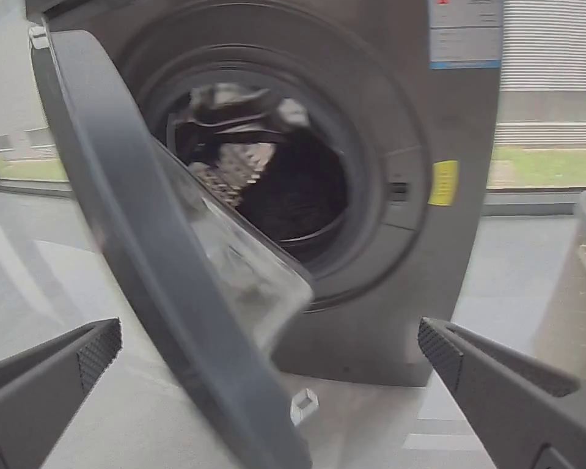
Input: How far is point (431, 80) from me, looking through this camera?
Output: 10.2 inches.
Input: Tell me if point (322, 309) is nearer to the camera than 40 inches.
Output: Yes.
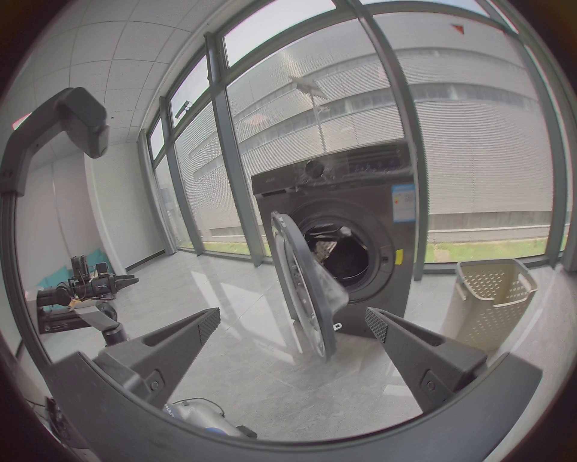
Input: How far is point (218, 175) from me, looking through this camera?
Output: 66.5 inches.
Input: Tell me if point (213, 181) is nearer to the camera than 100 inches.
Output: Yes.
